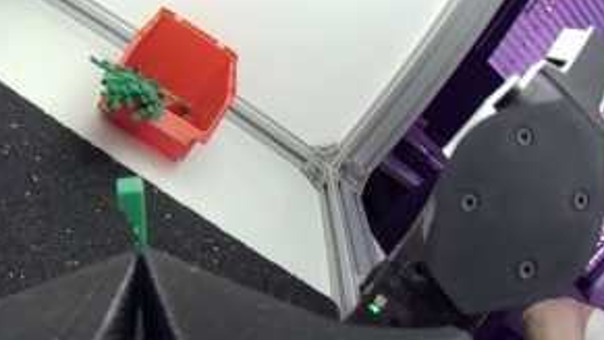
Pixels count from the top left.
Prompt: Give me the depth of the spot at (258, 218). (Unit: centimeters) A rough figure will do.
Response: About 65 cm.

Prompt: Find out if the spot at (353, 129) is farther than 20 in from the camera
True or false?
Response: True.

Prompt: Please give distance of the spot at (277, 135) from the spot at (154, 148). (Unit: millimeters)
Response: About 331 mm.

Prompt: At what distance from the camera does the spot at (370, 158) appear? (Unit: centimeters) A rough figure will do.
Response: About 91 cm.

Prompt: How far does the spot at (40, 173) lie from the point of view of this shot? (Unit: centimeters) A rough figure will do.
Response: About 39 cm.

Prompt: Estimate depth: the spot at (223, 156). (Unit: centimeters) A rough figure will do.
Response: About 72 cm.

